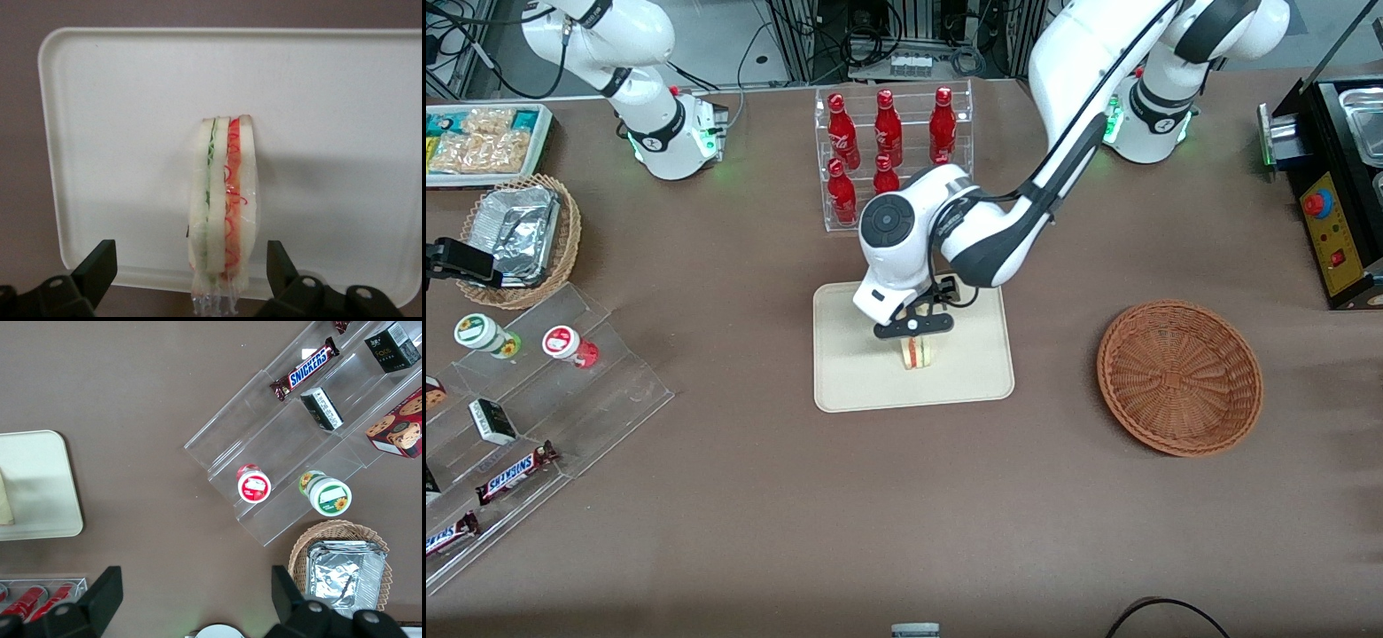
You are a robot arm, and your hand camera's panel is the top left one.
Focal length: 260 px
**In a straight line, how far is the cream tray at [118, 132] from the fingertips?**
5.8 inches

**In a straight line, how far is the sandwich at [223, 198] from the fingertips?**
1.6 inches

